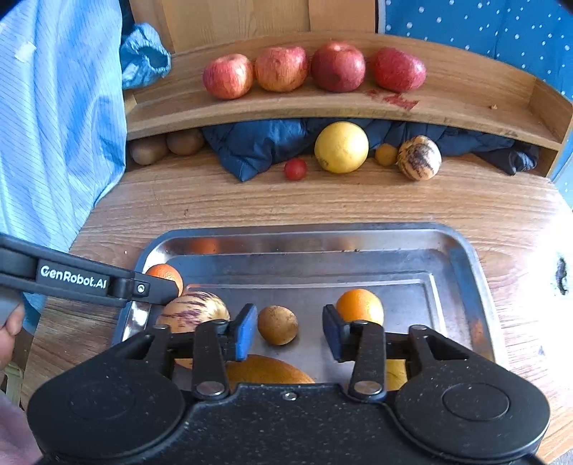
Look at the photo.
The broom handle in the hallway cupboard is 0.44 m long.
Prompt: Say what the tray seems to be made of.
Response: The tray seems to be made of shiny metal.

Prompt: How much distance separates the camera from the wooden shelf at pixel <322, 107>? Answer in a sentence.
Response: By my estimate, the wooden shelf at pixel <322, 107> is 25.6 centimetres from the camera.

Prompt: Range to the point at <79, 237>? Answer in a sentence.
Response: In camera coordinates, the point at <79, 237> has a depth of 26.7 centimetres.

Prompt: Compare the depth of the small brownish-yellow fruit at pixel <278, 324> and the cherry tomato at pixel <295, 169>. Which is farther? Answer in a sentence.
Response: Between the small brownish-yellow fruit at pixel <278, 324> and the cherry tomato at pixel <295, 169>, the more distant from the lens is the cherry tomato.

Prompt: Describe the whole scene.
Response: A tray holding several round, fruit-like items sits on a table, with a black gripper in the foreground. Behind it are more round items, some dark fabric and a raised shelf with a row of apple-like fruits. Blue cloth hangs at the left and at the upper right.

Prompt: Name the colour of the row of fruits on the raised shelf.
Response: Mostly red

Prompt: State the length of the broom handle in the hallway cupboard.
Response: The broom handle is 0.44 m long.

Prompt: Determine the additional camera distance of the lemon at pixel <341, 147> over the striped fruit at pixel <193, 313>. Answer in a sentence.
Response: Along the viewing axis, the lemon at pixel <341, 147> lies beyond the striped fruit at pixel <193, 313> by 9.7 centimetres.

